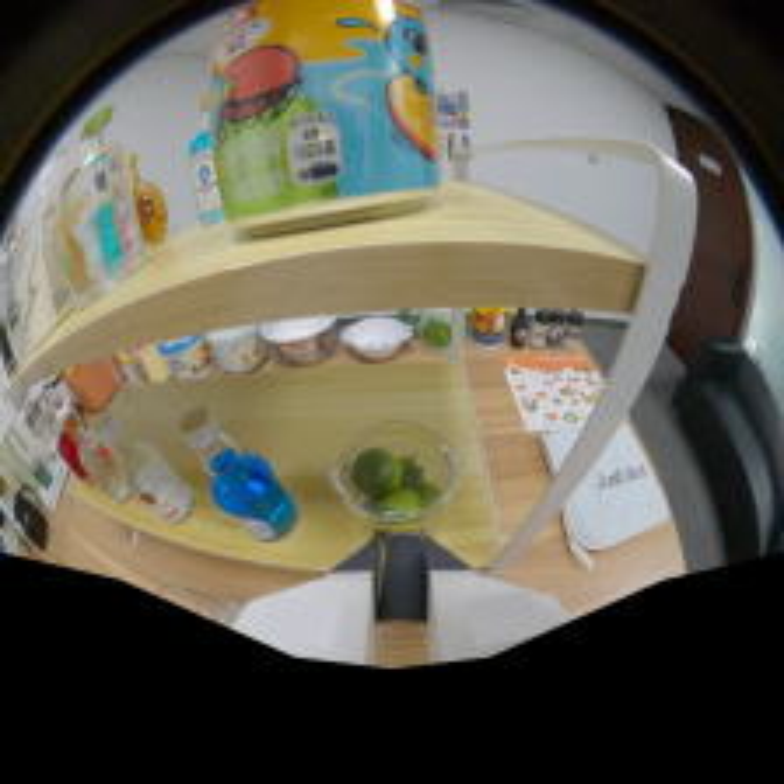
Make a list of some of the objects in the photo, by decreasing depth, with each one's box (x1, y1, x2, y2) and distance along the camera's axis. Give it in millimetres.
- white bowl: [340, 318, 413, 360], 579 mm
- small dark bottle: [546, 308, 567, 346], 548 mm
- small dark bottle: [511, 308, 528, 350], 545 mm
- small dark bottle: [528, 308, 550, 350], 540 mm
- small dark bottle: [564, 312, 584, 350], 534 mm
- colorful tin can: [472, 308, 508, 346], 530 mm
- white bowl: [262, 315, 336, 364], 496 mm
- white drawstring pouch: [539, 424, 672, 567], 296 mm
- blue liquid bottle: [178, 406, 298, 542], 140 mm

